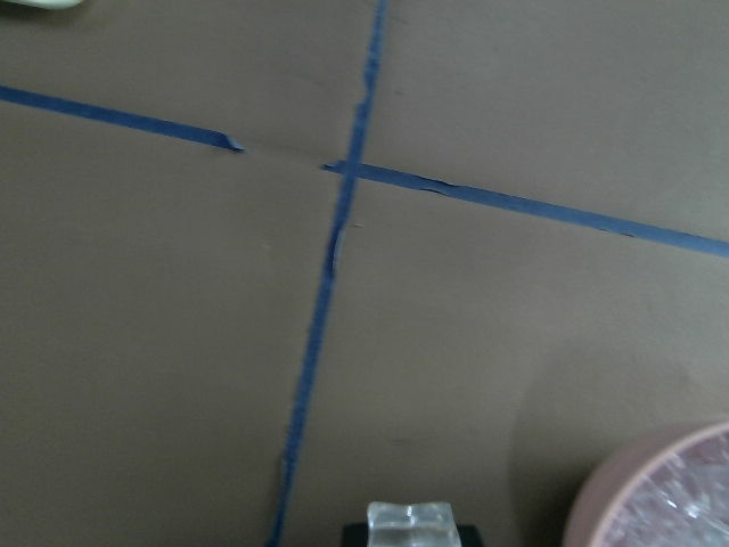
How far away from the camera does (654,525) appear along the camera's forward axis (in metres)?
0.29

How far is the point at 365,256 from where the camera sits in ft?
1.17

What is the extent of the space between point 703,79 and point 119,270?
1.379ft

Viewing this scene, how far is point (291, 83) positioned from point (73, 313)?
0.21m

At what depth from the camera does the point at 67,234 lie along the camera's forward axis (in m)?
0.36

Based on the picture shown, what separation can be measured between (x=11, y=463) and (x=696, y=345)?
467 mm

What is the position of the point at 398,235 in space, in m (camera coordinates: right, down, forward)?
(0.022, -0.025, 0.357)

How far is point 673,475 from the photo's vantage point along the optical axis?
0.29 meters

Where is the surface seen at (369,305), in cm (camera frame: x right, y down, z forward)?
(0.3, 2.3, 35.5)

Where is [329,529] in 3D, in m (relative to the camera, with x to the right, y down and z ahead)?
(-0.024, 0.171, 0.350)

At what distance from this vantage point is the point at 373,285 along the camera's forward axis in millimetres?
356

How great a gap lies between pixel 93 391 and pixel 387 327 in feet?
0.66

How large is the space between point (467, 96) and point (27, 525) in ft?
1.36

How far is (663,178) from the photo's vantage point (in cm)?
35.7

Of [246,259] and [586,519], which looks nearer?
[586,519]

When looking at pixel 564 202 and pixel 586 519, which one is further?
pixel 564 202

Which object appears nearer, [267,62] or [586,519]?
[586,519]

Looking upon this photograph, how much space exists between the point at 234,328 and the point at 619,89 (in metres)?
0.31

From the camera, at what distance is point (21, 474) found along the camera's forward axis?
0.35m

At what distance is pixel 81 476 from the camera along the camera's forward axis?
0.35 m

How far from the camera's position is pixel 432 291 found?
0.35m
